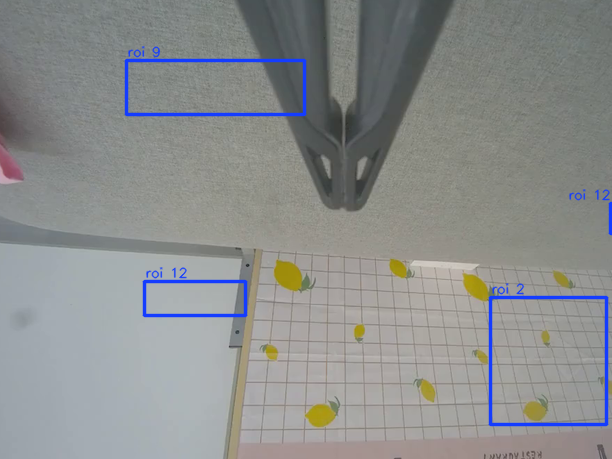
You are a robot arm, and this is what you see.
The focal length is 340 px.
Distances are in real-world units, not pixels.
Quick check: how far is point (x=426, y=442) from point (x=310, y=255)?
About 0.575 metres, straight-line.
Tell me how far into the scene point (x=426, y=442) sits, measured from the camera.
0.811 metres or so.
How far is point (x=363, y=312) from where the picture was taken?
I'd estimate 0.967 metres.
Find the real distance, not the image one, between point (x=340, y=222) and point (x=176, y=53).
It's about 0.239 metres.
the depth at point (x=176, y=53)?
Around 0.239 metres.
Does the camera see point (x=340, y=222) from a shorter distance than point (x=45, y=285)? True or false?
True.
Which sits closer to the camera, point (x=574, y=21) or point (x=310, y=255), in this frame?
Point (x=574, y=21) is the nearer one.
